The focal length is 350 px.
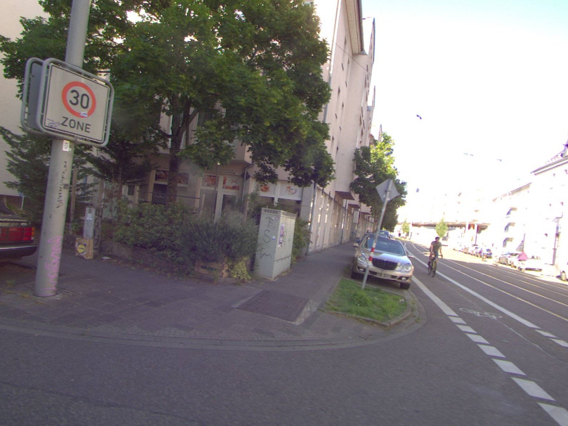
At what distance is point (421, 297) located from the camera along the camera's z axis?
33.6 feet

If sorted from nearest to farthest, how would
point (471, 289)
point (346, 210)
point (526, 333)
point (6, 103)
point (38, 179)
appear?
point (526, 333)
point (38, 179)
point (471, 289)
point (6, 103)
point (346, 210)

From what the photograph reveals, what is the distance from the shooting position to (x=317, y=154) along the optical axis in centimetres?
1072

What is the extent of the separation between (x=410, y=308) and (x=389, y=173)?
15.0m

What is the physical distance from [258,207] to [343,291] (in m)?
3.44

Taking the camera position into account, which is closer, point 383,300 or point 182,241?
point 182,241

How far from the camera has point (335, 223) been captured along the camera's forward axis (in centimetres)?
2624

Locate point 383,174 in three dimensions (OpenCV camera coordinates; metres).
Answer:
(6.04, -2.26, 21.41)

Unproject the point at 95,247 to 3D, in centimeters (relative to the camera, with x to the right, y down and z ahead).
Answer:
(-448, 79, 819)

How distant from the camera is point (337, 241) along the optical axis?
29051 mm

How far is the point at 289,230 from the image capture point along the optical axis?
31.8 feet

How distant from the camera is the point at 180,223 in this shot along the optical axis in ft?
24.7

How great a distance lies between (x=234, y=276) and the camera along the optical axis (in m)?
7.49

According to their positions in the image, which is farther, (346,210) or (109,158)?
(346,210)

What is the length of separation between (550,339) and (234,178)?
13446mm

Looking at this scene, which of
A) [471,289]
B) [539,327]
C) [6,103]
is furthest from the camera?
[6,103]

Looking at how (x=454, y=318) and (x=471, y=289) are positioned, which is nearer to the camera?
(x=454, y=318)

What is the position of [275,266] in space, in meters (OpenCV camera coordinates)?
(-0.21, 1.25, 8.48)

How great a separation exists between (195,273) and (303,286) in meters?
2.63

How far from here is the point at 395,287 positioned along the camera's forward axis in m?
11.5

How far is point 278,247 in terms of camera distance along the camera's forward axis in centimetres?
853

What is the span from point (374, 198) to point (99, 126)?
1851cm

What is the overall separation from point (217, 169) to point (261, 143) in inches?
59.9
